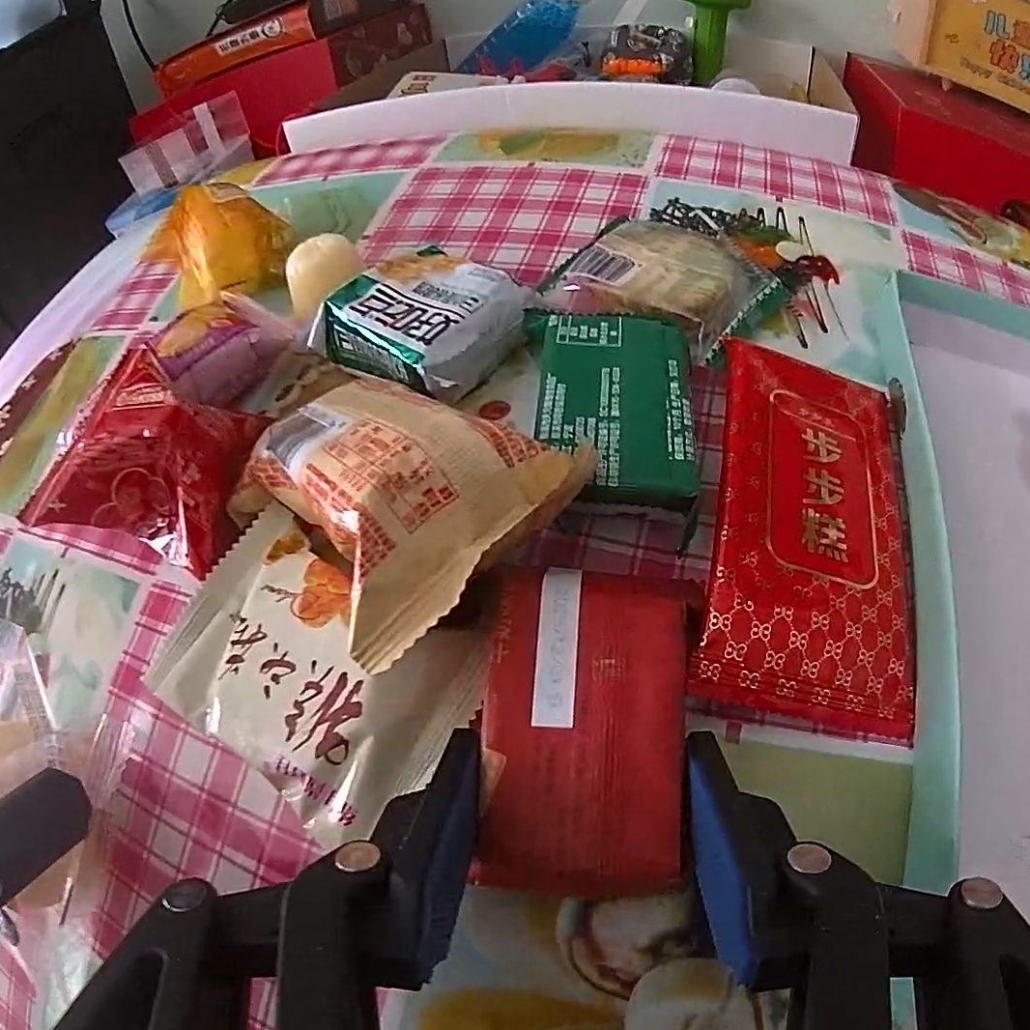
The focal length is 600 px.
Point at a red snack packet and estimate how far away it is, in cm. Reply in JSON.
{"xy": [586, 730], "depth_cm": 11.2}
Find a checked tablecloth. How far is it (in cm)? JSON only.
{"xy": [528, 189], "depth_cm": 24.0}
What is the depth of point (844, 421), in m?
0.159
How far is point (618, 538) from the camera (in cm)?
15.9
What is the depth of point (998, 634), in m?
0.135
